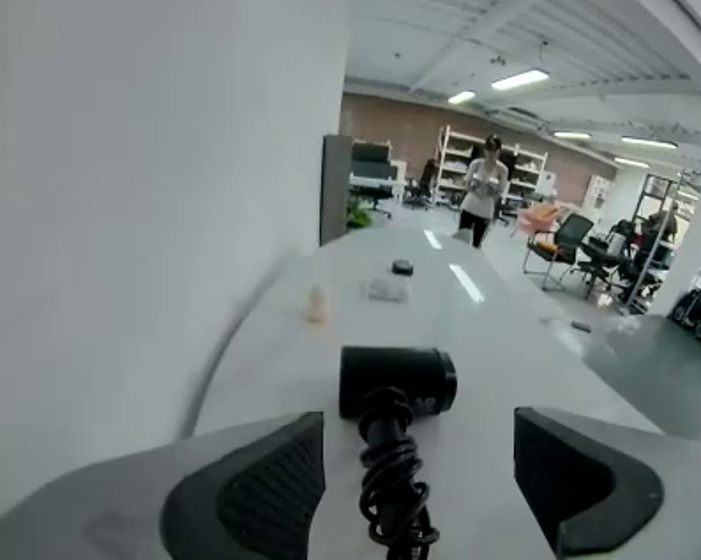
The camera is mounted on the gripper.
Along the camera's viewing axis, the surface at <382, 151> is 368.9 cm out.
The z-distance from the camera to the surface at <567, 389> is 28.2 cm.
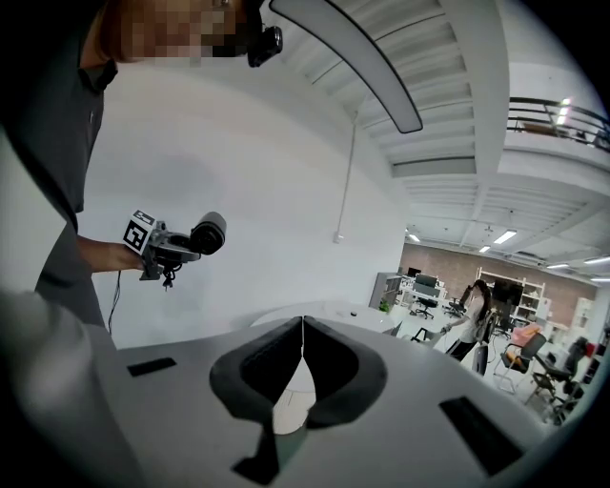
Along the camera's viewing axis, the surface at <360, 252> is 150.7 cm out.
The z-distance from the camera to the surface at <235, 319> is 78.6 cm.
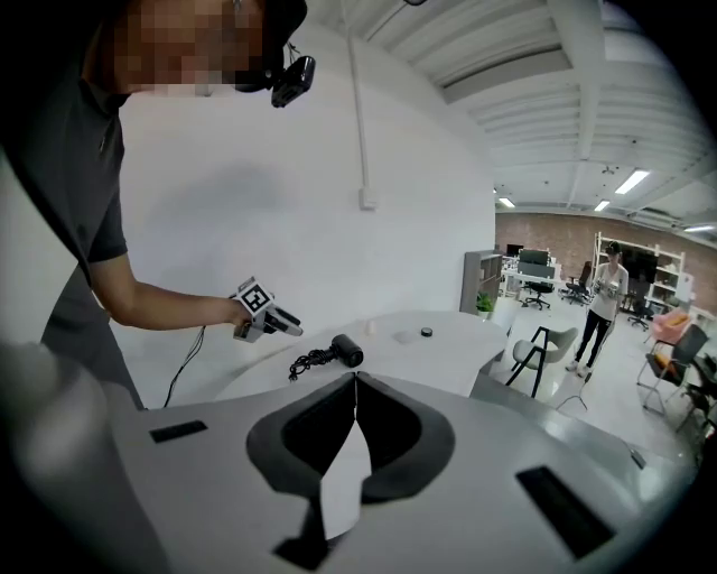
Along the camera's viewing axis, the surface at <508, 215> is 406.7 cm out.
The z-distance from the camera to the surface at <441, 163> is 99.5 cm.
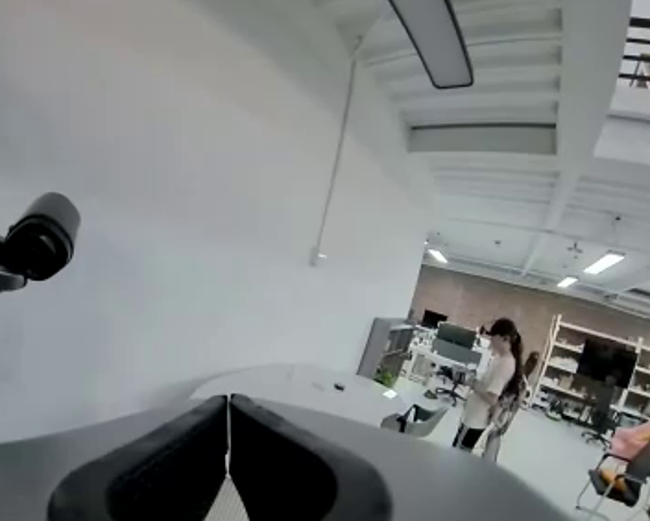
Along the camera's viewing axis, the surface at <144, 270> is 71.9 cm out.
The z-distance from the camera to the surface at <344, 60> is 138.9 cm.
